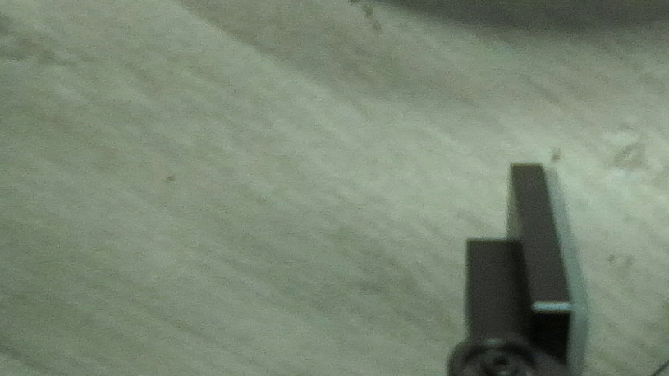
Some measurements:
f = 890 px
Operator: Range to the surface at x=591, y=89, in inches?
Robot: It's 8.3 inches away.
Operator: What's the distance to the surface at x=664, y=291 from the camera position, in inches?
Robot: The depth is 9.4 inches.
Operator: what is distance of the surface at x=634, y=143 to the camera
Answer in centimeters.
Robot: That's 21.7 centimeters.
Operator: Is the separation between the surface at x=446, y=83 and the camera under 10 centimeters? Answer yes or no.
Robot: no
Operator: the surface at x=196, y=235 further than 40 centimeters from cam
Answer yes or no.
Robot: no
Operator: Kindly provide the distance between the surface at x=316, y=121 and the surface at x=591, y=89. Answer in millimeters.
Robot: I get 69 millimeters.
